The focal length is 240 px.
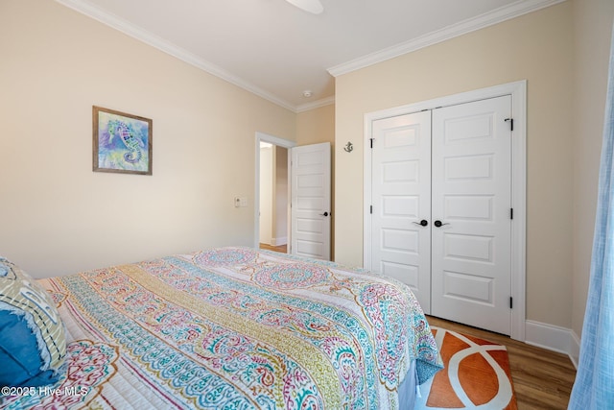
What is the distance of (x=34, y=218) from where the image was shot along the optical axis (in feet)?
5.74

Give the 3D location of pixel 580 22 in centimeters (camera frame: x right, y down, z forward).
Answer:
(196, -130, 171)

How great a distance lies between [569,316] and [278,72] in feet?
12.1

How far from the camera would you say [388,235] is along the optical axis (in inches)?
107

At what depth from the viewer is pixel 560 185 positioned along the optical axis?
188 cm

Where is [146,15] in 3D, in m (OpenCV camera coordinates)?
(-1.41, -1.66, 2.10)

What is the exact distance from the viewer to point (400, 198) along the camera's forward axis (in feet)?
8.59

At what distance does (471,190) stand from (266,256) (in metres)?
1.97

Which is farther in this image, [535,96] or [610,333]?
[535,96]

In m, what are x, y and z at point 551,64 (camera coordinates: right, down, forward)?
(1.94, -1.11, 1.90)

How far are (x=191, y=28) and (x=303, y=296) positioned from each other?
263 centimetres

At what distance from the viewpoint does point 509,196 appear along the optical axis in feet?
6.81

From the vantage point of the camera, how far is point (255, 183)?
3.51 meters

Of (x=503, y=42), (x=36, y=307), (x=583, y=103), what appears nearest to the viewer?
(x=36, y=307)

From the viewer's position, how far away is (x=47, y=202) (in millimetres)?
1803

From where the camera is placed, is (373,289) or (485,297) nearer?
(373,289)

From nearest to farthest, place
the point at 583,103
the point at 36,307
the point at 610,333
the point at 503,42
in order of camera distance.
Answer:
the point at 36,307, the point at 610,333, the point at 583,103, the point at 503,42

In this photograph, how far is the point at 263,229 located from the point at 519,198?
17.4 ft

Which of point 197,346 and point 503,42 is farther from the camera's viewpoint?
point 503,42

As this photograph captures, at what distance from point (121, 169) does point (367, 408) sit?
8.30 feet

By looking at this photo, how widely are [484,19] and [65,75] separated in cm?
353

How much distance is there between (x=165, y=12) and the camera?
2.06 m

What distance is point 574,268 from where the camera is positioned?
1829 mm
